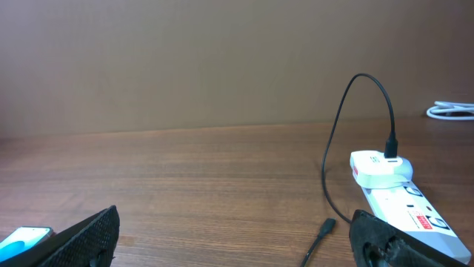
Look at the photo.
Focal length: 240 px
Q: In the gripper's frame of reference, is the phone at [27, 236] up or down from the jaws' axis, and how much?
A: The gripper should go 22.0 centimetres down.
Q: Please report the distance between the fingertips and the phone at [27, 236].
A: Around 42.9 centimetres, I'd say.
